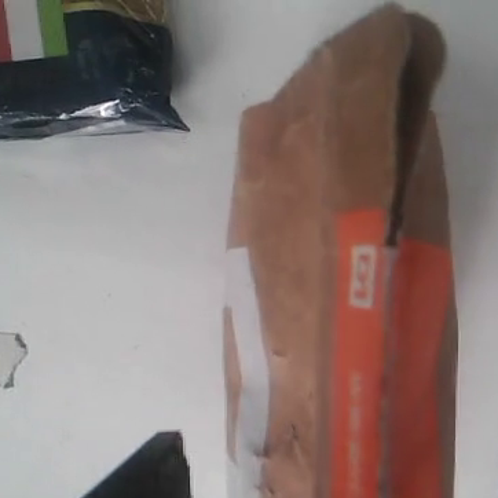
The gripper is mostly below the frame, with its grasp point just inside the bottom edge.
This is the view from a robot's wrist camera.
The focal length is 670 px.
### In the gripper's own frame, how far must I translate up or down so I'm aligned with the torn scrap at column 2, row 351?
Down: 4.1 cm.

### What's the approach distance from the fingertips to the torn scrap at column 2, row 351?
14.2 cm.

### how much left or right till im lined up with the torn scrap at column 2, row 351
Left: 13.3 cm.

